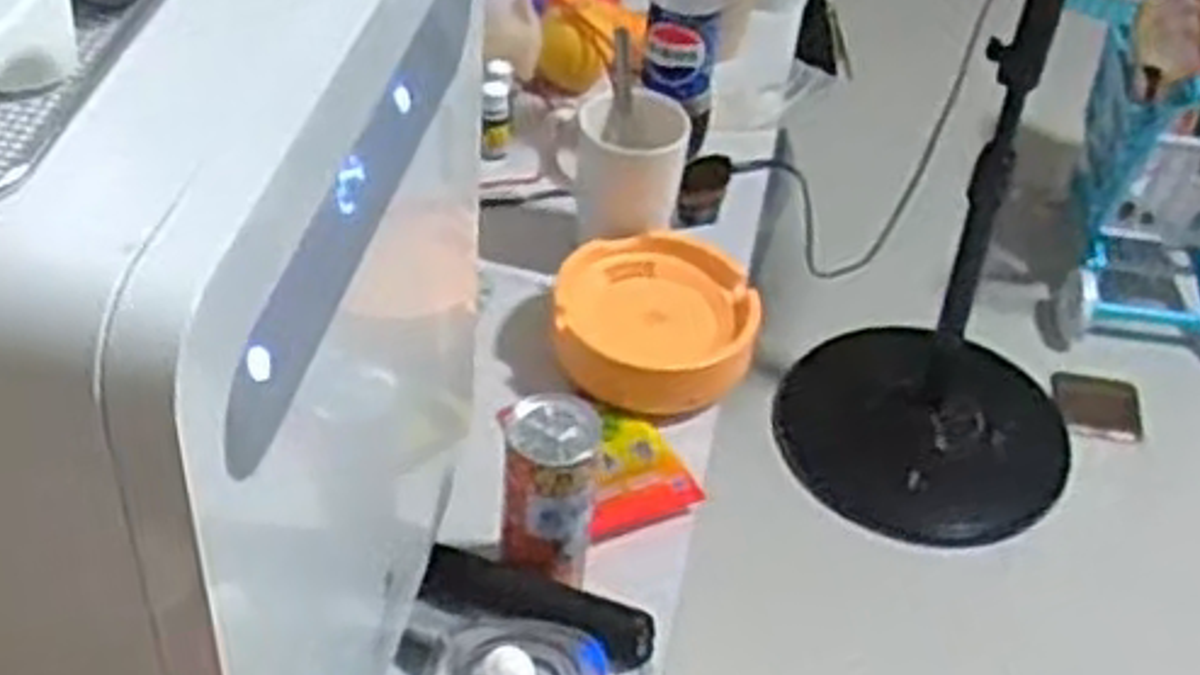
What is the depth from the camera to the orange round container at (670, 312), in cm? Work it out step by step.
Edges: (550, 324), (762, 324)
Physical size across the view ≈ 14.2 cm
Apparent size = 762 - 550 = 212 px
Focal length ≈ 1410 px
Depth = focal length · physical size / apparent size = 1410 · 14.2 / 212 = 94.4 cm
